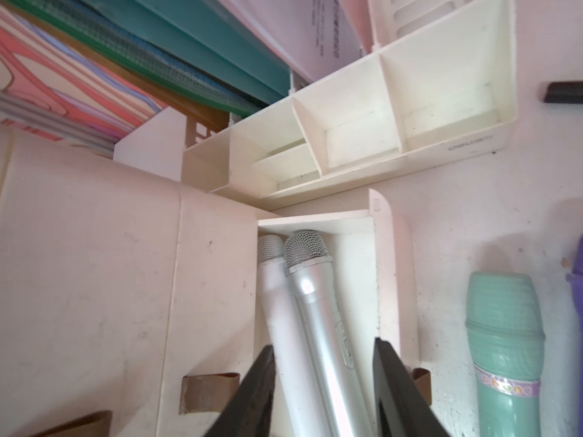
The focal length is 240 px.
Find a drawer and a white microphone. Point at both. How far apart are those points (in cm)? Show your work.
Drawer: pixel (386, 265), depth: about 17.2 cm
White microphone: pixel (276, 303), depth: about 24.0 cm
Gap in the image plane: about 10.1 cm
Depth gap = 24.0 - 17.2 = 6.8 cm
Distance = sqrt(gap in the image plane^2 + depth gap^2) = sqrt(10.1^2 + 6.8^2) = 12.2 cm
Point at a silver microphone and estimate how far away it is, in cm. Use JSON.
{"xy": [318, 309], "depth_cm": 22.4}
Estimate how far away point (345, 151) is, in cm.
25.7
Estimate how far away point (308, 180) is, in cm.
29.1
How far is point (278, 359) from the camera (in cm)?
23.3
